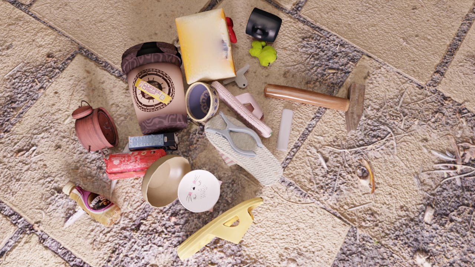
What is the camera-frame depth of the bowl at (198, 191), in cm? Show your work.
Edges: (177, 191), (220, 191)
Physical size parallel to the image plane ≈ 11.7 cm
Apparent size = 220 - 177 = 43 px
Focal length ≈ 340 px
Depth = focal length * physical size / apparent size = 340 * 11.7 / 43 = 92.5 cm
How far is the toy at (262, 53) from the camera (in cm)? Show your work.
Edges: (252, 41), (273, 62)
Physical size parallel to the image plane ≈ 9.4 cm
Apparent size = sqrt((273 - 252)^2 + (62 - 41)^2) = 30 px
Depth = focal length * physical size / apparent size = 340 * 9.4 / 30 = 106.5 cm
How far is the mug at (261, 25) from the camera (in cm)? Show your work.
Edges: (248, 19), (278, 31)
Physical size parallel to the image plane ≈ 10.2 cm
Apparent size = sqrt((278 - 248)^2 + (31 - 19)^2) = 32 px
Depth = focal length * physical size / apparent size = 340 * 10.2 / 32 = 108.4 cm
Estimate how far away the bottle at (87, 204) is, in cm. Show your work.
Edges: (63, 186), (119, 216)
Physical size parallel to the image plane ≈ 17.2 cm
Apparent size = sqrt((119 - 63)^2 + (216 - 186)^2) = 64 px
Depth = focal length * physical size / apparent size = 340 * 17.2 / 64 = 91.4 cm
